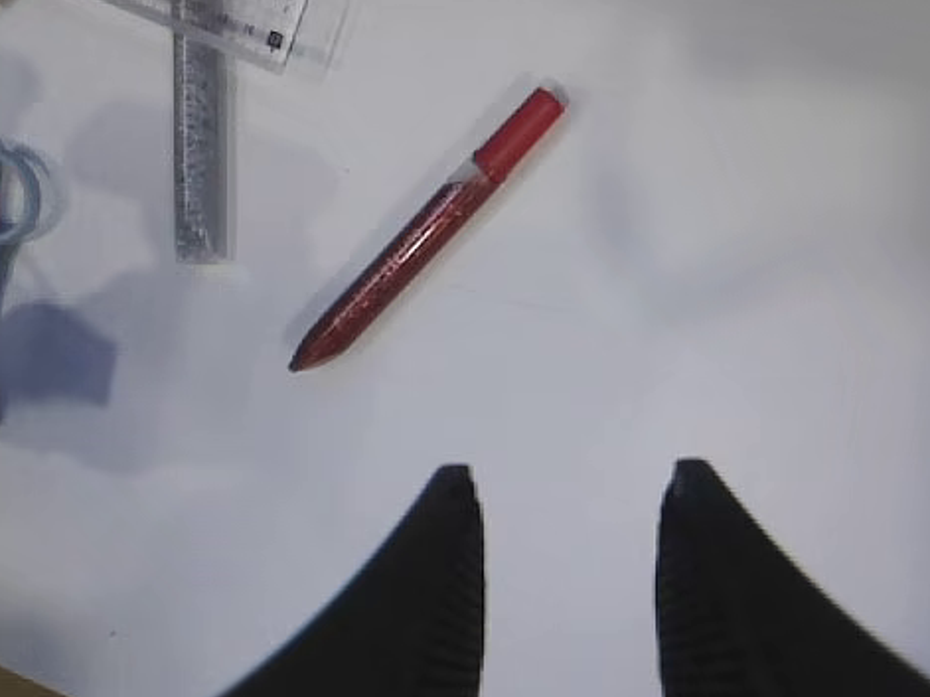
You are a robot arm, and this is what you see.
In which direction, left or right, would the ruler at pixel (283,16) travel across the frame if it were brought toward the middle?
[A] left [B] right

[B]

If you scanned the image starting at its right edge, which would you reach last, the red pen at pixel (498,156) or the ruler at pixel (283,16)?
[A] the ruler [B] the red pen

[A]

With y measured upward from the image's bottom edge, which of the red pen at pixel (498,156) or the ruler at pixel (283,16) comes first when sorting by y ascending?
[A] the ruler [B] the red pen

[B]

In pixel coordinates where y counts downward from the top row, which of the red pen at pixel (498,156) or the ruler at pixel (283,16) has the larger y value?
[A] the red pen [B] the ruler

[A]

